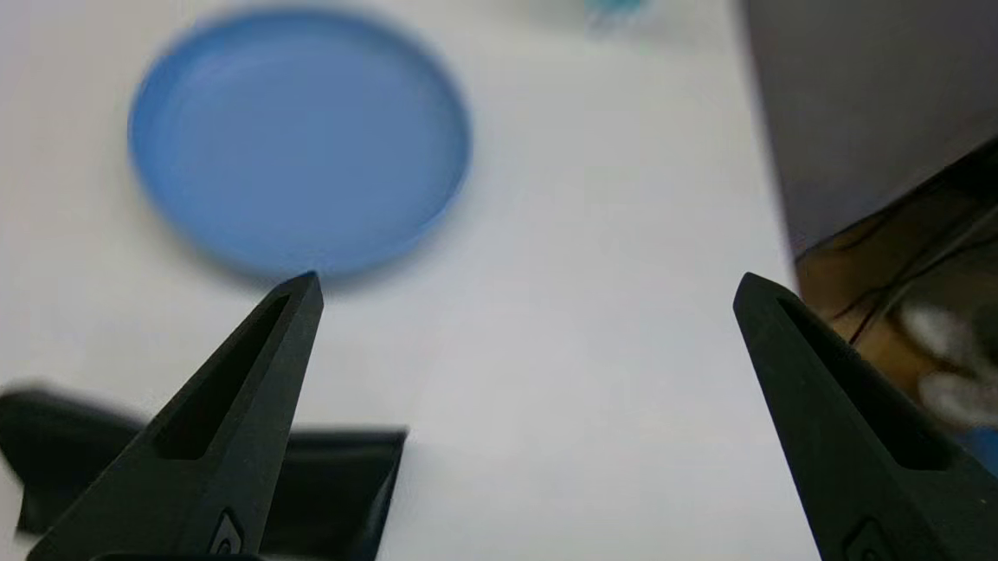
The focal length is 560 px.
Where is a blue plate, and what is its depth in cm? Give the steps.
Position in the image: (299, 138)
Opposite edges: (128, 139), (470, 147)
Apparent size = sqrt((470 - 128)^2 + (147 - 139)^2) = 342 px
Physical size: about 20.4 cm
Depth = focal length * physical size / apparent size = 560 * 20.4 / 342 = 33.4 cm
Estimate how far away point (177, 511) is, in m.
0.07
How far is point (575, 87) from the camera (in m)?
0.44
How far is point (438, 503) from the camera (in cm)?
29.5
